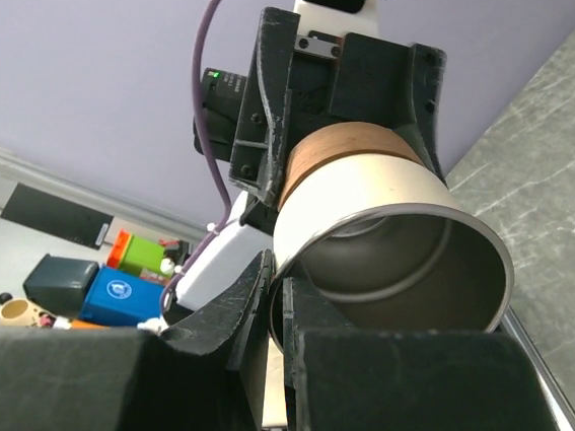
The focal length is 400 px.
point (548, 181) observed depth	52.3 cm
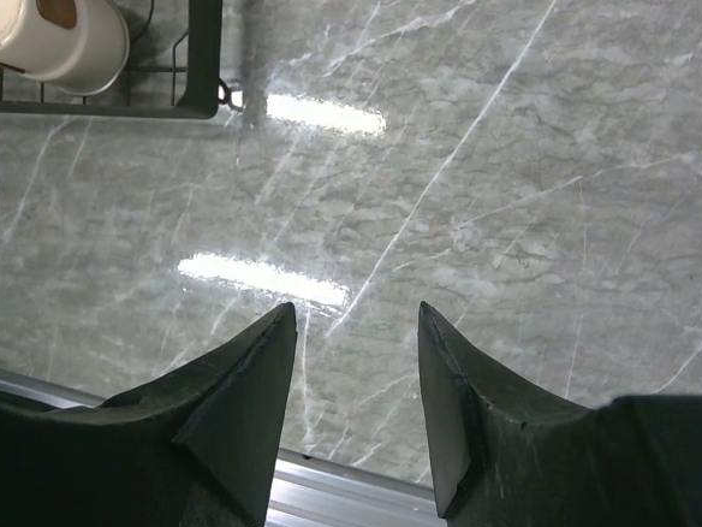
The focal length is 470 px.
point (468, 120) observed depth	33.7 cm
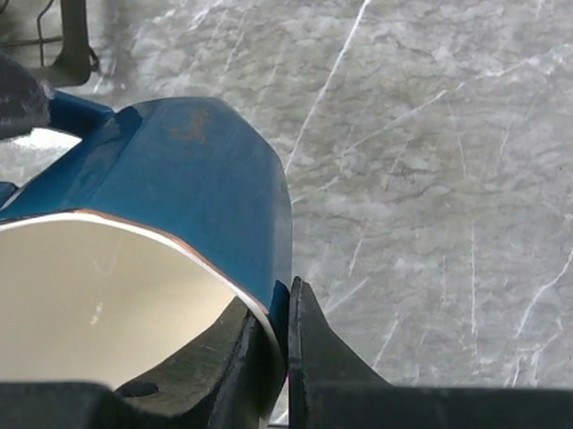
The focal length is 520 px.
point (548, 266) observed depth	39.9 cm
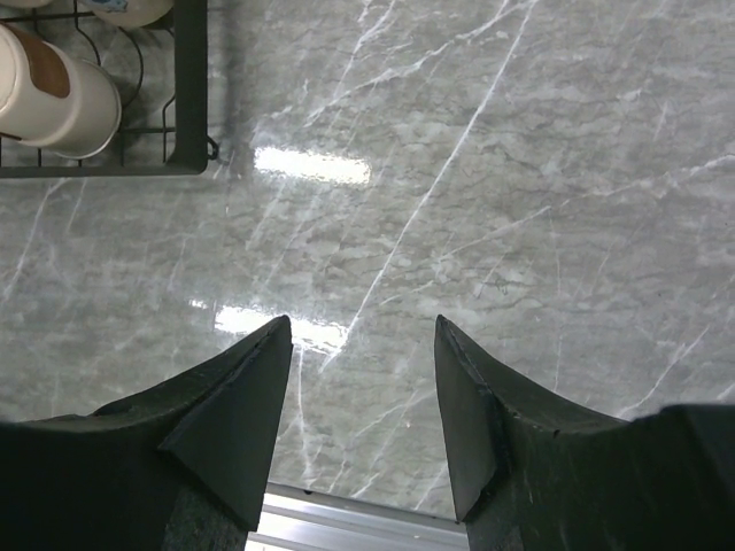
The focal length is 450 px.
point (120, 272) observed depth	38.7 cm
